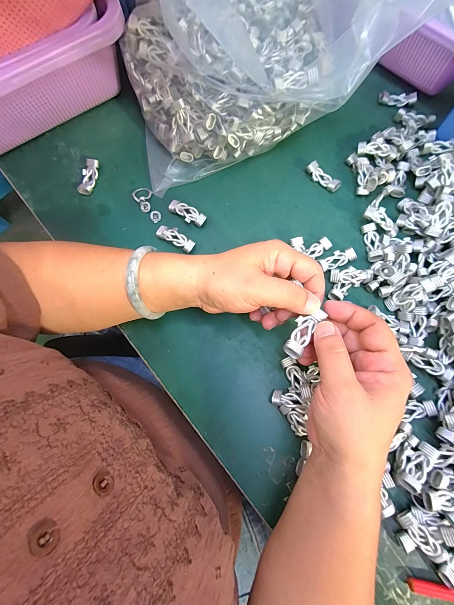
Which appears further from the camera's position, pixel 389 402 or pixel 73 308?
pixel 73 308

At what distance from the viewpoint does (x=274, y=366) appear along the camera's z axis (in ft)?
0.917

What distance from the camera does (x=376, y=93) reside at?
363mm

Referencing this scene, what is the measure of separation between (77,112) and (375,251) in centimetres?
40.4

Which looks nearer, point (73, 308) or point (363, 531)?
point (363, 531)

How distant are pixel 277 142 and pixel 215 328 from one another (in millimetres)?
243

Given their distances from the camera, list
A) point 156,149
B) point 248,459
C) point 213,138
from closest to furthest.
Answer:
point 248,459, point 213,138, point 156,149

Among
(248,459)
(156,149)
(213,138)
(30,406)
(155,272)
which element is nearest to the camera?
(30,406)

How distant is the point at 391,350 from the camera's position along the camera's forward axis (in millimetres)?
187

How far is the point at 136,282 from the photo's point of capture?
0.749 ft

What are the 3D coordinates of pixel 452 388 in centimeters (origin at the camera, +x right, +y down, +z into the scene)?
(21.7, 8.3, 26.1)

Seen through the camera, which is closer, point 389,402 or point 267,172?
point 389,402

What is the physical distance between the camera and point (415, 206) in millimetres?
304

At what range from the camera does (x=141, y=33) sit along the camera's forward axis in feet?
0.955

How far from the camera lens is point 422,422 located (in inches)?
10.30

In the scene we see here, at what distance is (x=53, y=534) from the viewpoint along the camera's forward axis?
13.9 centimetres

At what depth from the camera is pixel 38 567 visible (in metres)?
0.130

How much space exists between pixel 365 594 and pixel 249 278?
225 mm

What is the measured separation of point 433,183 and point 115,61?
15.57 inches

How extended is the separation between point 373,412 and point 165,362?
19.1 centimetres

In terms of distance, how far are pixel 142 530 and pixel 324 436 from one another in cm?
12.7

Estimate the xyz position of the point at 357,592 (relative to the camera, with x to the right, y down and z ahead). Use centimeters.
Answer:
(8.6, 19.1, 17.8)

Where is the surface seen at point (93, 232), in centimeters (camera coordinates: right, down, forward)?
(-15.7, -8.2, 31.8)
